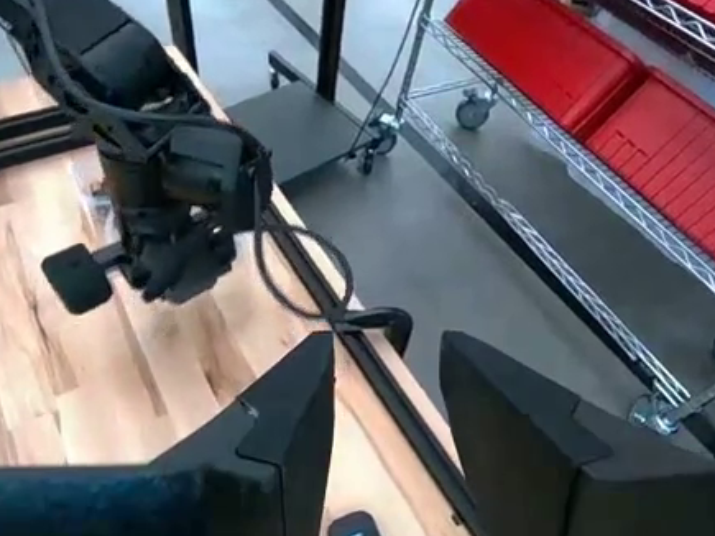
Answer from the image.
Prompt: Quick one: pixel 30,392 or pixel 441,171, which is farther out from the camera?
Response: Pixel 441,171.

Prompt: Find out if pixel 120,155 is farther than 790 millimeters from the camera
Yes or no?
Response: No.

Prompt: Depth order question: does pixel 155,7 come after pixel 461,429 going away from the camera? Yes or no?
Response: Yes.

